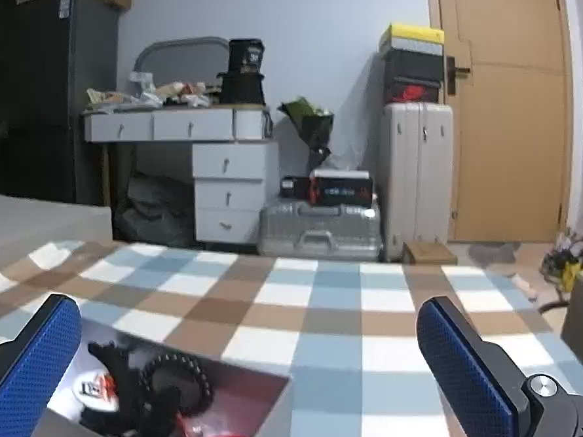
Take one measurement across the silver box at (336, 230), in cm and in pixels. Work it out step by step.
Actual size ≈ 46.2 cm
Opposite edges: (260, 227), (380, 232)
Size in the image = sqrt((380 - 260)^2 + (232 - 227)^2) = 120 px
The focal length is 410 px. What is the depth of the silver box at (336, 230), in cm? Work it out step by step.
Distance = focal length * actual size / size in the image = 410 * 46.2 / 120 = 157.8 cm
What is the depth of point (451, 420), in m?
0.229
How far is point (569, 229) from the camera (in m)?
1.668
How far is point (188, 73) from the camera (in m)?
2.220
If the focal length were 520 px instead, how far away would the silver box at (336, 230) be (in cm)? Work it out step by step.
Distance = focal length * actual size / size in the image = 520 * 46.2 / 120 = 200.2 cm
